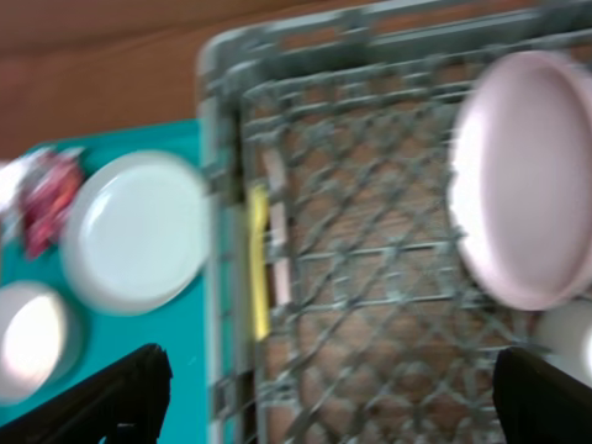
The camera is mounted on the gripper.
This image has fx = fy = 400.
Q1. depth of the point at (437, 379)
A1. 37.0 cm

Q2. depth of the point at (480, 181)
A2. 34.8 cm

Q3. depth of the point at (262, 67)
A3. 43.2 cm

Q4. depth of the point at (36, 387)
A4. 46.0 cm

Q5. depth of the point at (167, 123)
A5. 49.5 cm

